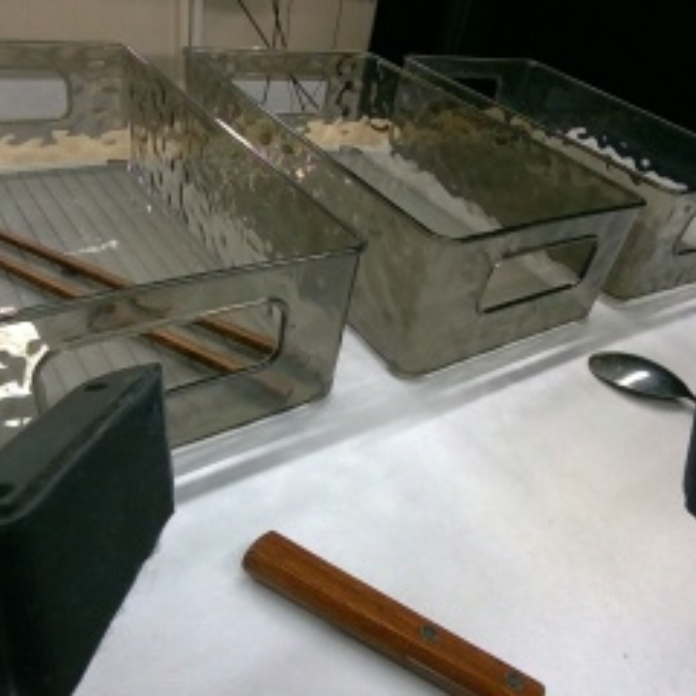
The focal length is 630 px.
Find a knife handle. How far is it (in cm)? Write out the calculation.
Pixel: (288, 569)
Edges: (378, 651), (403, 606)
Apparent size = √((403 - 378)² + (651 - 606)²) = 51 px
Real size ≈ 1.5 cm
Depth = focal length · real size / apparent size = 630 · 1.5 / 51 = 18.5 cm
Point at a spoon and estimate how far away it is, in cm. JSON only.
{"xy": [624, 369], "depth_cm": 33.8}
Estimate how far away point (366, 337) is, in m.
0.311
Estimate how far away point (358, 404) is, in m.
0.280
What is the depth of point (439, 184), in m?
0.477
